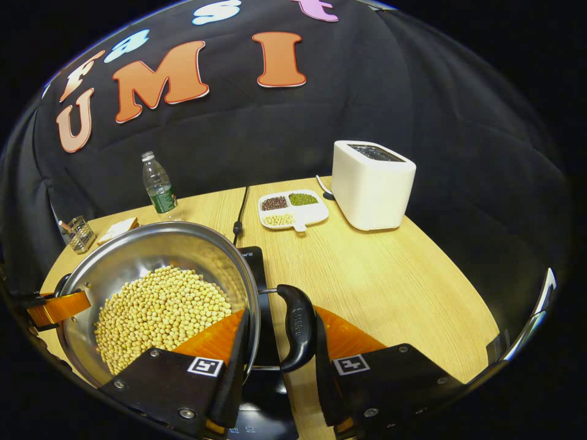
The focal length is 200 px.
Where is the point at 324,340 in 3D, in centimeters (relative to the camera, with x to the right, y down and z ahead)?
(2.0, 7.6, 9.0)

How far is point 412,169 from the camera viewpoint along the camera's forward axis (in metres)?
0.302

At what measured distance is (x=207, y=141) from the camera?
56.8 centimetres

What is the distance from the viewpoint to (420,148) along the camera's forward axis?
2.144 ft

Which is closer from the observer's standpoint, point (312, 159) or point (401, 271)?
point (401, 271)

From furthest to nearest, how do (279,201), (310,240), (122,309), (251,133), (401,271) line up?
1. (251,133)
2. (279,201)
3. (310,240)
4. (401,271)
5. (122,309)

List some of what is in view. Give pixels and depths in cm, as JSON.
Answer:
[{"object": "divided dish", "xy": [293, 210], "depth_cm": 47.1}, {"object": "white toaster", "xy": [370, 183], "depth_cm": 32.7}]

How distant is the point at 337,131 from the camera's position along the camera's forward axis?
643 mm

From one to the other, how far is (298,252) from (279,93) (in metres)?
0.571

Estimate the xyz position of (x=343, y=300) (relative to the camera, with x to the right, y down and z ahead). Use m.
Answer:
(0.079, 0.138, 0.270)

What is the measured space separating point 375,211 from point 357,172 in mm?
96

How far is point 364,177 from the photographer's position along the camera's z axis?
326 millimetres

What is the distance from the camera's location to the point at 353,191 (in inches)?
14.76

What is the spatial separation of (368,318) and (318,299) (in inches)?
3.37

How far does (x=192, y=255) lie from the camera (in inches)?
9.05

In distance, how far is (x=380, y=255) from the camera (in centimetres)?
34.3

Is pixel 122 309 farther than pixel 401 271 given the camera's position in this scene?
No

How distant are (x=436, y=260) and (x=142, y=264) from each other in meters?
0.537
